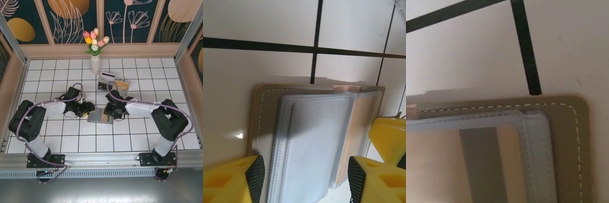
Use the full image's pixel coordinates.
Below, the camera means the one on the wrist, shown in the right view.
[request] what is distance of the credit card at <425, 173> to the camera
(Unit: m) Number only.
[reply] 0.107
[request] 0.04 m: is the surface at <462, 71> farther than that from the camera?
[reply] yes
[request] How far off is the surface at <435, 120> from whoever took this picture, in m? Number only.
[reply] 0.102
